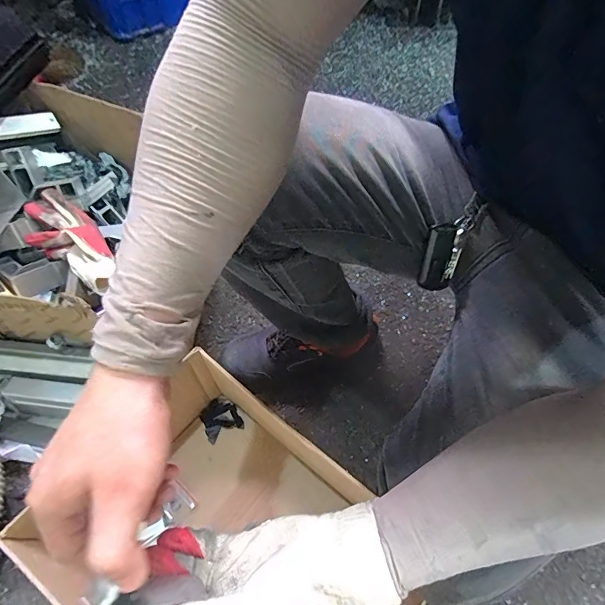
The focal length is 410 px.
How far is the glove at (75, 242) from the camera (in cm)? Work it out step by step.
Opposite edges: (25, 204), (114, 269)
Actual span ≈ 18.6 cm
Span in the image = sqrt((114 - 25)^2 + (269 - 204)^2) = 110 px
Distance = focal length * actual span / span in the image = 410 * 18.6 / 110 = 69.3 cm
